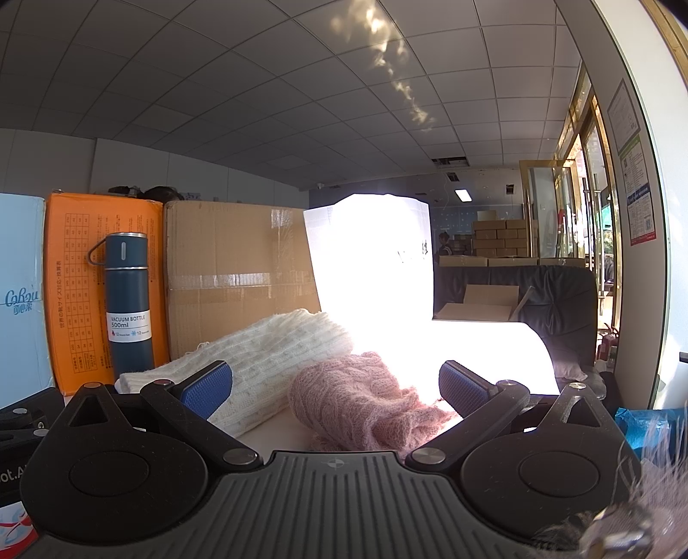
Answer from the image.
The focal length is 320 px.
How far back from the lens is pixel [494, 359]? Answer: Looks like 0.513 metres.
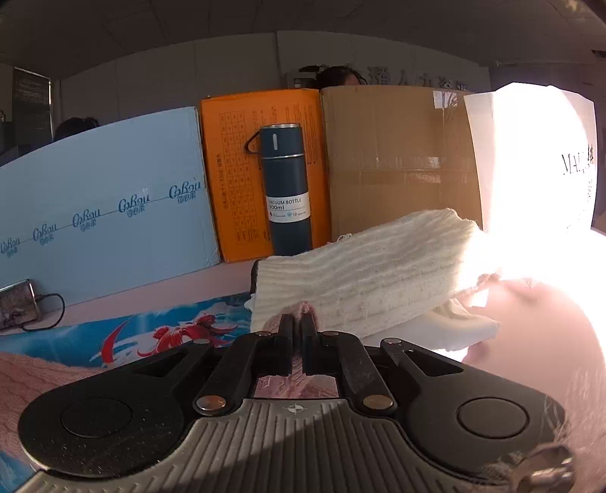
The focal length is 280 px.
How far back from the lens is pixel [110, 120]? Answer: Looks like 3.065 metres.
